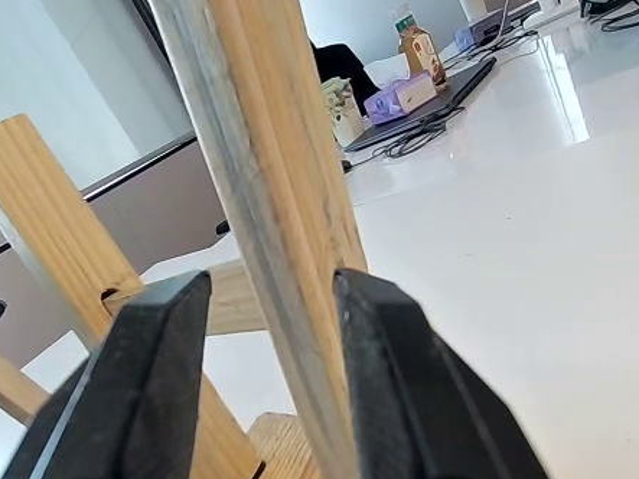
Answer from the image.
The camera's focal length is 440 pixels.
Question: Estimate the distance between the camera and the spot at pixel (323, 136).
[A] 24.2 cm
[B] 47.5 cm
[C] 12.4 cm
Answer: [C] 12.4 cm

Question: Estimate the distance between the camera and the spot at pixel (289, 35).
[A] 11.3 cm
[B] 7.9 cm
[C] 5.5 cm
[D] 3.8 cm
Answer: [A] 11.3 cm

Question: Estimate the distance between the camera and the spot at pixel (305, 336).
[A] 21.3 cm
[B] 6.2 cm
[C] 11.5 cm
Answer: [C] 11.5 cm

